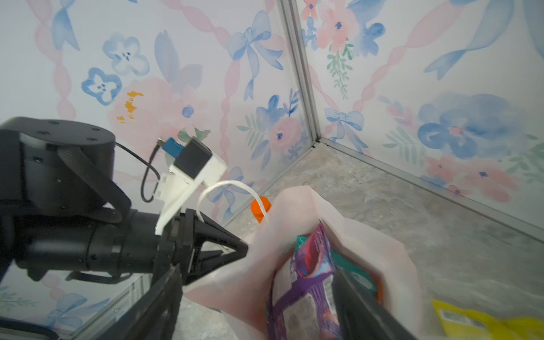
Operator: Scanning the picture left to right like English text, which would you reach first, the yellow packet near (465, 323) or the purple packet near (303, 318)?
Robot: the purple packet
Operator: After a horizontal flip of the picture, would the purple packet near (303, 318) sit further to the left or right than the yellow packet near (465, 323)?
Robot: right
